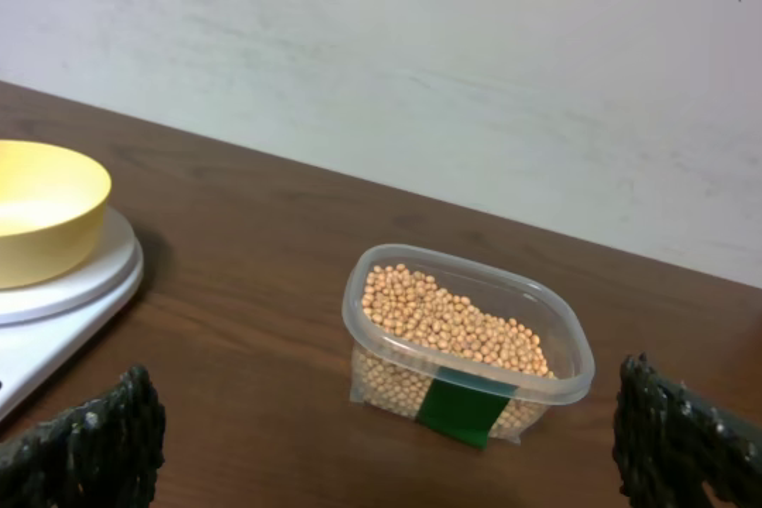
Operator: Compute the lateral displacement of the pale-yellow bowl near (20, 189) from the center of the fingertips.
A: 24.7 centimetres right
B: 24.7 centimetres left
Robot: B
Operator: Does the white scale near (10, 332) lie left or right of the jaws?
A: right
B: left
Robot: B
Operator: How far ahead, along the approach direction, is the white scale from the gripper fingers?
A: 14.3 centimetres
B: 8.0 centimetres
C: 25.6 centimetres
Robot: A
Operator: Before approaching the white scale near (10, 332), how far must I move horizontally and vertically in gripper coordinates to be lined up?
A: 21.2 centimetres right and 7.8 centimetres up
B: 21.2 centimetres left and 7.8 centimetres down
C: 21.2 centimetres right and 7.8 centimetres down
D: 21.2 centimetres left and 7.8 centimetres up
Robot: B
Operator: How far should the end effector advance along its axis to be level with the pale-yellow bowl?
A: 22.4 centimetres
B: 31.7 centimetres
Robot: A
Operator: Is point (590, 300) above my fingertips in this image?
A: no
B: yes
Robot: B
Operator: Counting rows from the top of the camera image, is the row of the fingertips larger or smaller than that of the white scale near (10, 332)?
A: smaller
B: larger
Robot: B
